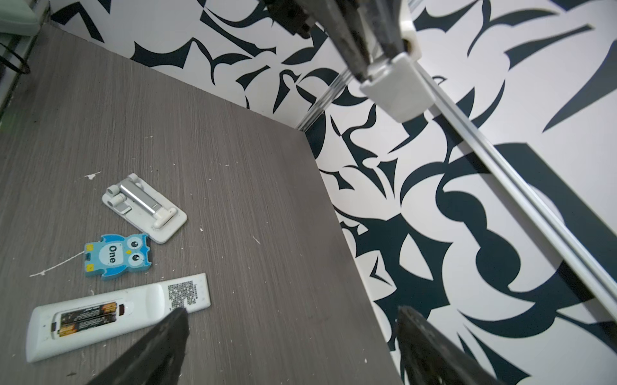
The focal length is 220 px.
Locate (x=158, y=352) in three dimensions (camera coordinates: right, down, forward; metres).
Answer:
(-0.046, 0.050, 0.074)

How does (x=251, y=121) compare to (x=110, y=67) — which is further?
(x=251, y=121)

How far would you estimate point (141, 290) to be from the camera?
0.287m

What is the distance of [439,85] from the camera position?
576 mm

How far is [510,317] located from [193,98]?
2.828 feet

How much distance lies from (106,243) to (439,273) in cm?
66.7

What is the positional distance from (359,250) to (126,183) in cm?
61.3

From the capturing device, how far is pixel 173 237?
36.5 centimetres

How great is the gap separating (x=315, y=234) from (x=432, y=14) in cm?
66.7

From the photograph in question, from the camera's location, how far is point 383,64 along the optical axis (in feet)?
0.344

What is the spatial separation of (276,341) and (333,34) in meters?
0.427

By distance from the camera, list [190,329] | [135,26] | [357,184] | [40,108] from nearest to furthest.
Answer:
[190,329], [40,108], [135,26], [357,184]

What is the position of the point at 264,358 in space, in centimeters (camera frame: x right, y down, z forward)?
(-4.9, 25.5, 35.9)

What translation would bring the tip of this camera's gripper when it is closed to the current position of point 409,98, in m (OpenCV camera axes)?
(0.067, -0.102, 0.029)

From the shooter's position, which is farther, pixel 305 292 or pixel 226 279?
pixel 305 292

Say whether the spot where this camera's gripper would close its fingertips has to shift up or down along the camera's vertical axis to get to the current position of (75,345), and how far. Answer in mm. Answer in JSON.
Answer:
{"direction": "down", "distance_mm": 101}

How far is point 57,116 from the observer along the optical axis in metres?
0.349

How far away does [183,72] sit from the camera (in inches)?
24.92

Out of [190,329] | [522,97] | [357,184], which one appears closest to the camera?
[190,329]

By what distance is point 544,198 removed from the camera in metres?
0.418

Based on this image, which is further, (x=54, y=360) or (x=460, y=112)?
(x=460, y=112)

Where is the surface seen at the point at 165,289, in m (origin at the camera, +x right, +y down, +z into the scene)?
(-0.181, 0.125, 0.305)

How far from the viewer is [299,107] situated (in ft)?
2.827

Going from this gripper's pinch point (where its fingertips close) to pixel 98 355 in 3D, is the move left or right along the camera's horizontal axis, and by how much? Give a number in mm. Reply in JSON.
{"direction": "left", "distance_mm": 225}

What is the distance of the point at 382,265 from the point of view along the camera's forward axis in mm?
632

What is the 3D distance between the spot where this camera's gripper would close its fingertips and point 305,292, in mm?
416

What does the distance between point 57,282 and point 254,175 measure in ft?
1.270
